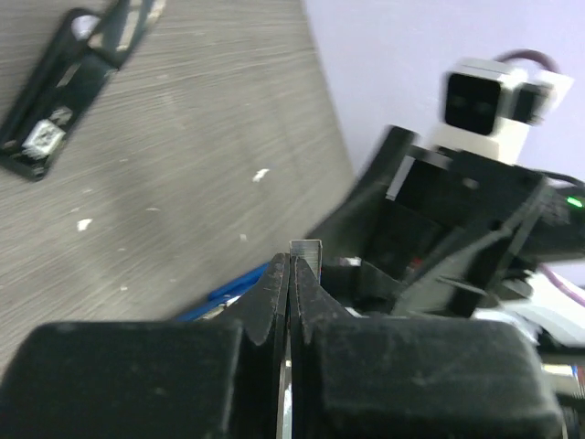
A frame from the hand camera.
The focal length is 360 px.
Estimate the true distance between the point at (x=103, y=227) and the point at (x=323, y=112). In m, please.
0.447 meters.
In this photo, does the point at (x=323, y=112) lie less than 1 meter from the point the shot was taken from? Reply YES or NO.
YES.
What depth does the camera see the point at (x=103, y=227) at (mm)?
297 millimeters.
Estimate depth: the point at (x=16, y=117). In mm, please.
247 millimeters.
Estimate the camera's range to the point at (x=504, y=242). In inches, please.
8.3 inches.
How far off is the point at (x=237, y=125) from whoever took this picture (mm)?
447 millimeters.
